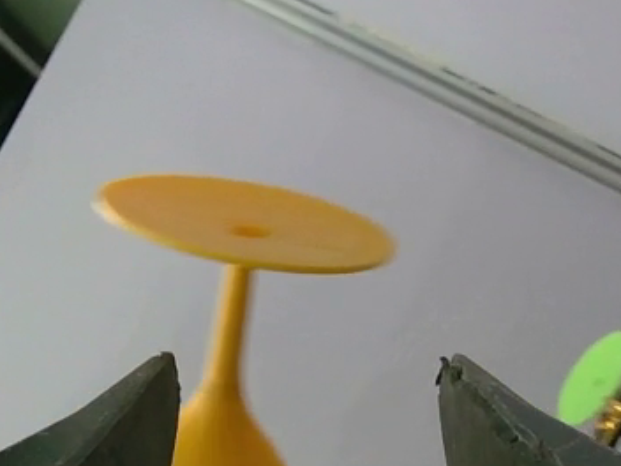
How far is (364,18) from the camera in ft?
2.828

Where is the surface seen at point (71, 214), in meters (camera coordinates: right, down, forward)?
(-0.293, -0.022, 0.851)

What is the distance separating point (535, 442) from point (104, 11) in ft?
2.953

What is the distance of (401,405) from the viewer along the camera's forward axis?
81.7 cm

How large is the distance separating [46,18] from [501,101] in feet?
6.587

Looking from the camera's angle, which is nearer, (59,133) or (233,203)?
(233,203)

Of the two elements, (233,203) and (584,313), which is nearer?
(233,203)

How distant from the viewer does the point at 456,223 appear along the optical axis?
84.4 centimetres

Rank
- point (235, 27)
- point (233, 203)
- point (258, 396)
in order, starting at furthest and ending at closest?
1. point (235, 27)
2. point (258, 396)
3. point (233, 203)

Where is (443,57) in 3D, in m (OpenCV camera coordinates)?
(0.161, -0.210, 0.851)

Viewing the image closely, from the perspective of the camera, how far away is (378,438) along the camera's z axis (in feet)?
2.664

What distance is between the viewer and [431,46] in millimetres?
849

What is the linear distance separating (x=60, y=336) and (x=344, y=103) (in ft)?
1.470

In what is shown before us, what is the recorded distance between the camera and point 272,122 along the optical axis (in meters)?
0.863

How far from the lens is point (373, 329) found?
83.0 cm

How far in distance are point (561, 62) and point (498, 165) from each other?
0.135 m

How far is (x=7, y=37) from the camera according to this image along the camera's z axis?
8.319ft

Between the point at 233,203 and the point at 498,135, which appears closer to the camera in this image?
the point at 233,203

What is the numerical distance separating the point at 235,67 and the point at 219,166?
125 mm

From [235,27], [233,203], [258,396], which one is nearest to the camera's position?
[233,203]

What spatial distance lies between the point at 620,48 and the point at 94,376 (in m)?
0.706

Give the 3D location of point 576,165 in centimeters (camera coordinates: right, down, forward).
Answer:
(31.9, -8.1, 83.5)

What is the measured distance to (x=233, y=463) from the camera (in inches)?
6.94
